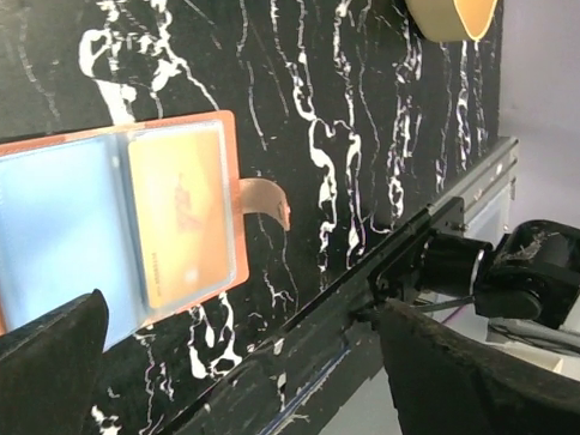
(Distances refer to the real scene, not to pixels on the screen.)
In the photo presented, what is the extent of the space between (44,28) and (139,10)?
48mm

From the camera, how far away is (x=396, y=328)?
0.442ft

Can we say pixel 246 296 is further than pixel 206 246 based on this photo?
Yes

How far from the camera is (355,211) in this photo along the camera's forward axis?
39.7 cm

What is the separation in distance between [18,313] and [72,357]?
0.083 meters

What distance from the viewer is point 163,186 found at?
0.229 metres

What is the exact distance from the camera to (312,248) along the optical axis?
0.356 metres

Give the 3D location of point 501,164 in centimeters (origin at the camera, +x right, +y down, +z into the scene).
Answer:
(28.9, -7.1, 67.6)

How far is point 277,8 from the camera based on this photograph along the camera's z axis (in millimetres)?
290

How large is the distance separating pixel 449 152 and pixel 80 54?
0.422 m

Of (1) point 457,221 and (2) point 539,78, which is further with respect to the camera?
(2) point 539,78

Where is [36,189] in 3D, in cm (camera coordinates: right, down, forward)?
(-10.1, -1.1, 17.9)

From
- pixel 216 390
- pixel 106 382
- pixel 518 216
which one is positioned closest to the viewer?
pixel 106 382

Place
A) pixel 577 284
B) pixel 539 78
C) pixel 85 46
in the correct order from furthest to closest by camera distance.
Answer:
pixel 539 78 → pixel 577 284 → pixel 85 46

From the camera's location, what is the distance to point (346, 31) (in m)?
0.350

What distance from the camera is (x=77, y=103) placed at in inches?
7.90

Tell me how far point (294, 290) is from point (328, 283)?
0.147 feet

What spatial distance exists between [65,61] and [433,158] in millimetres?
387

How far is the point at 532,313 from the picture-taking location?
39.8 cm

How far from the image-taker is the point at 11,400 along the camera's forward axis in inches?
3.31

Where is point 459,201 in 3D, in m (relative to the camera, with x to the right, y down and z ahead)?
(0.193, -0.017, 0.558)

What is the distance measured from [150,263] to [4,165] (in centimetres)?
8.2

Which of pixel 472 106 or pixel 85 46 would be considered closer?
pixel 85 46
